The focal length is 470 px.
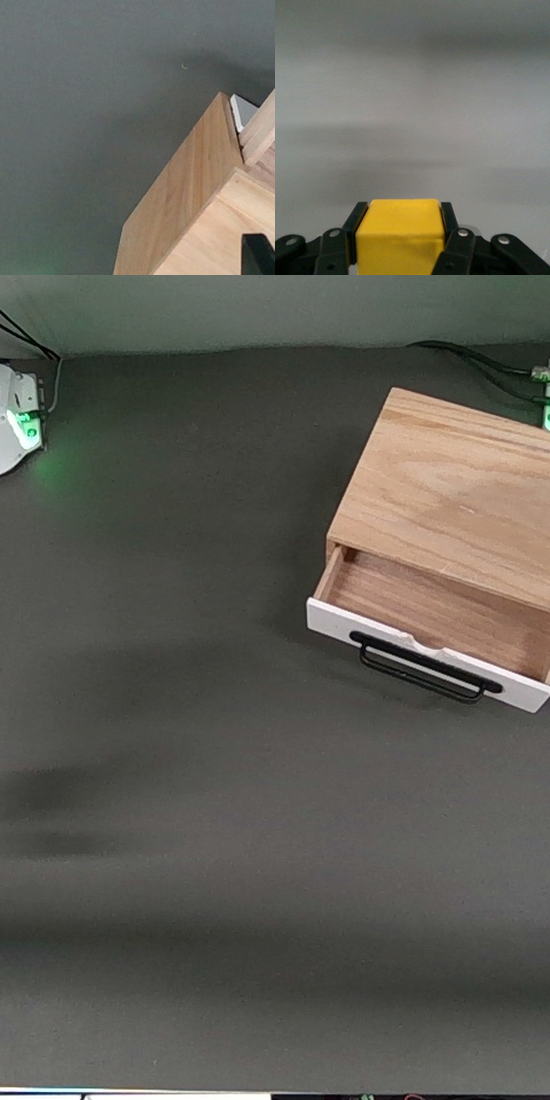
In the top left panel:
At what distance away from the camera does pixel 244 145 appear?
1.576ft

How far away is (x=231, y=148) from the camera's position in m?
0.465

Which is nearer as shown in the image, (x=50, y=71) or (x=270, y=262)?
(x=270, y=262)

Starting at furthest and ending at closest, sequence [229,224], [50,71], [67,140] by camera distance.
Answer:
[67,140] > [50,71] > [229,224]

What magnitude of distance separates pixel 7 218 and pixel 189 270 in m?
0.366

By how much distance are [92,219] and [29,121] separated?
18.0 cm

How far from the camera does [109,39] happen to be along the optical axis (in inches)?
23.53

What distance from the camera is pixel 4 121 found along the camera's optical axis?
2.185ft

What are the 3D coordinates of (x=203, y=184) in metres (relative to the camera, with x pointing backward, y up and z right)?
(-0.482, -0.047, 0.066)

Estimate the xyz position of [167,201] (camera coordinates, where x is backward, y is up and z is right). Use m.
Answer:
(-0.567, -0.075, 0.036)

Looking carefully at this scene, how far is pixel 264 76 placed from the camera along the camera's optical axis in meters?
0.601

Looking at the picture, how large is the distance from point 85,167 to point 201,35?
0.253 m

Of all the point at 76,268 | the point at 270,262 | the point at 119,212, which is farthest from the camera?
the point at 76,268

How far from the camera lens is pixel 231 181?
1.396ft

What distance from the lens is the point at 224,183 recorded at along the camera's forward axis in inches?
16.90

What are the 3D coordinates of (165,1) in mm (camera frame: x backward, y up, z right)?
(-570, 169, 34)

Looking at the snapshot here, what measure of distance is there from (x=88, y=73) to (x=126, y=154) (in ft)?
0.423

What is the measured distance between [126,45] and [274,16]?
7.41 inches

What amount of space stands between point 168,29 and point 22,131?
25.5cm

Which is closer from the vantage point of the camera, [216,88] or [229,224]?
[229,224]

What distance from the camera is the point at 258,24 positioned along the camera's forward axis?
0.572 meters

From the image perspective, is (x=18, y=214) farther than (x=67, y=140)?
Yes

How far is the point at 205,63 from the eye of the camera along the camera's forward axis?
1.970 ft
